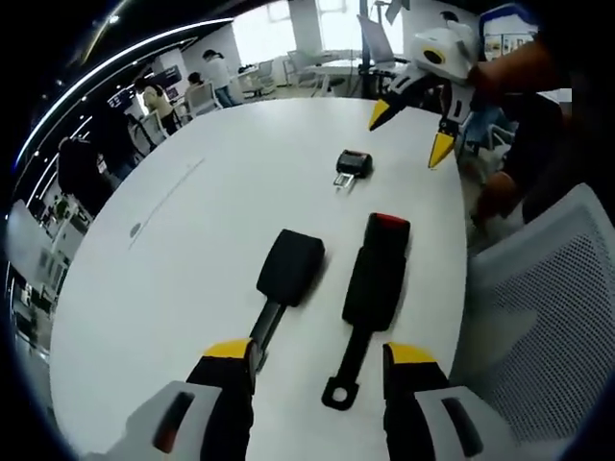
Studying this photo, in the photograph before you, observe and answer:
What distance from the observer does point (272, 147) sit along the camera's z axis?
38.4 centimetres

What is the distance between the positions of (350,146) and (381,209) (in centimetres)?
17.4

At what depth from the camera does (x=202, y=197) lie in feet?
1.06

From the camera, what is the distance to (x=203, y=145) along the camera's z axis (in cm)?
46.6

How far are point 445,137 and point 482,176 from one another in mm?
1903

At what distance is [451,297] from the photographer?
0.18 meters

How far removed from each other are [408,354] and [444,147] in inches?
8.93

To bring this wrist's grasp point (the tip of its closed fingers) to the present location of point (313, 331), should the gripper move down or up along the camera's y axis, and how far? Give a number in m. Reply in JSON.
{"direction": "down", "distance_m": 0.025}

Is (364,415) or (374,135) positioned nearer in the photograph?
(364,415)

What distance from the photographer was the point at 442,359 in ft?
0.49

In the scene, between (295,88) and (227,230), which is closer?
(227,230)

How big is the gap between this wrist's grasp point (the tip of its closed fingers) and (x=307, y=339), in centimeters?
7.4

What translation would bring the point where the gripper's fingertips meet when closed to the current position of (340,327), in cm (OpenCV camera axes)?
(2.1, 2.0, 6.9)

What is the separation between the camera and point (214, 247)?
0.26m

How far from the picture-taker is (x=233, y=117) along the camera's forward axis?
1.878 feet

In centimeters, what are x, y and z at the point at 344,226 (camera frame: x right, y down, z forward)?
(3.6, -2.4, 25.0)

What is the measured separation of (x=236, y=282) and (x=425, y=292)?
0.21 meters

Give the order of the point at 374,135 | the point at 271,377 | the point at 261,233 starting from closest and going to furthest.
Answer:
the point at 271,377 → the point at 261,233 → the point at 374,135

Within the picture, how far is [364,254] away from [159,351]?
27.7 cm

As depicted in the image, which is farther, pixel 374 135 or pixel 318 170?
pixel 374 135

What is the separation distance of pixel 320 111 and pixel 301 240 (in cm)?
46.5

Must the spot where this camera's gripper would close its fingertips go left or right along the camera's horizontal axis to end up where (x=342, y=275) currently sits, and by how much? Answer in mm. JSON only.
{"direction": "right", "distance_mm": 25}

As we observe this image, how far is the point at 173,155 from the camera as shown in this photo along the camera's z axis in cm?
48.2

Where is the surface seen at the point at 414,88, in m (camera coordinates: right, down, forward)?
(0.131, -0.208, 0.186)

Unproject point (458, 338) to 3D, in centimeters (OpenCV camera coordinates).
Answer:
(15.0, 9.7, 15.8)

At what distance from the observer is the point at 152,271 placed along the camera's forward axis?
246 millimetres

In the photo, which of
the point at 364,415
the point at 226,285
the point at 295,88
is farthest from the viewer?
the point at 295,88
